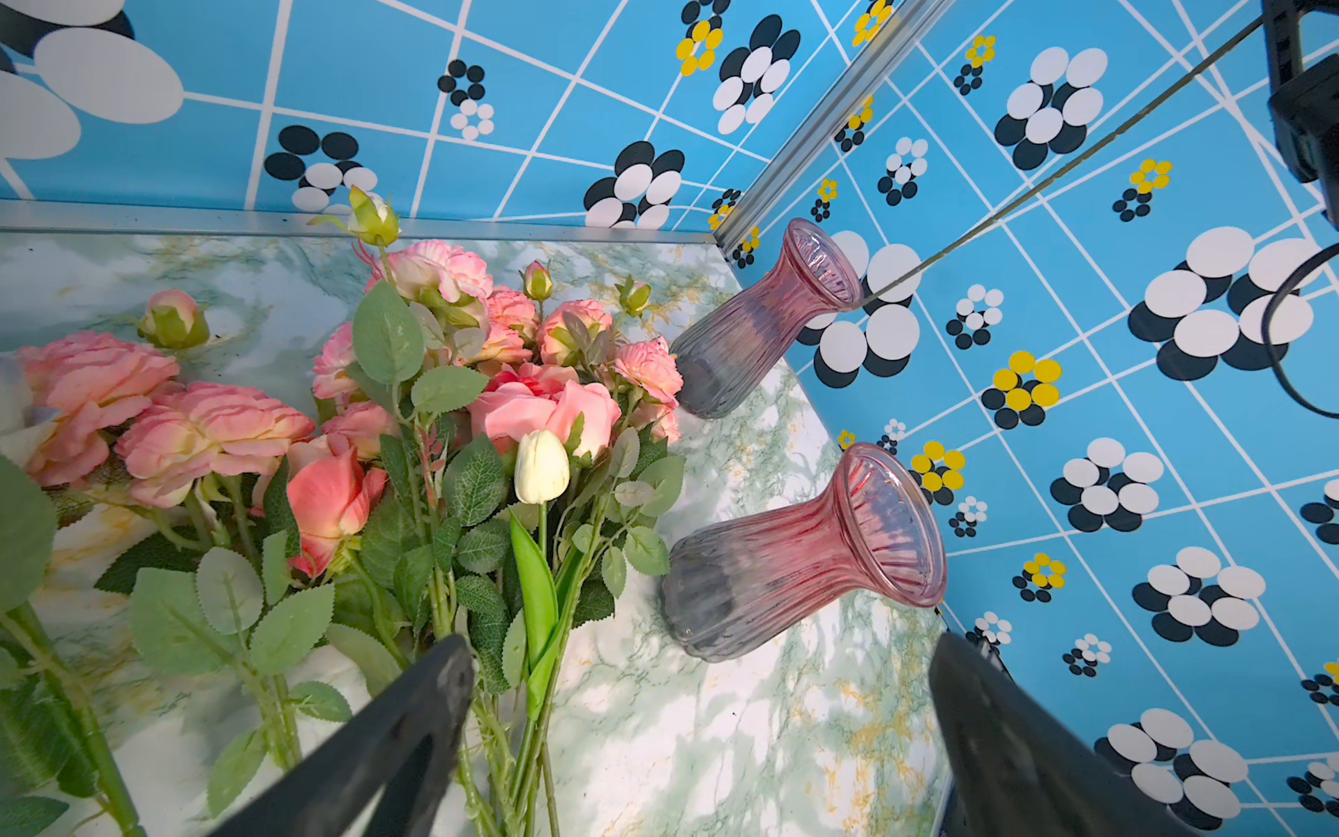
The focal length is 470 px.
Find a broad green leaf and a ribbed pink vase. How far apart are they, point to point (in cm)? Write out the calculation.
Broad green leaf: at (295, 623), depth ~ 24.2 cm
Ribbed pink vase: at (755, 570), depth ~ 33.4 cm
Offset across the image ~ 25.2 cm
Depth offset = 33.4 - 24.2 = 9.2 cm
Straight-line distance = sqrt(offset across the image**2 + depth offset**2) = sqrt(25.2**2 + 9.2**2) = 26.8 cm
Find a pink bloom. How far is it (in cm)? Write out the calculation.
Position in the image: (220, 428)
Edges: (197, 382), (227, 475)
Apparent size = sqrt((227 - 197)**2 + (475 - 382)**2) = 98 px
Actual size ~ 5.2 cm
Distance from the camera = focal length * actual size / apparent size = 470 * 5.2 / 98 = 24.9 cm
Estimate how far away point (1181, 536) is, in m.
0.54
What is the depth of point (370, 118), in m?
0.38
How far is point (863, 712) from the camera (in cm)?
49.6
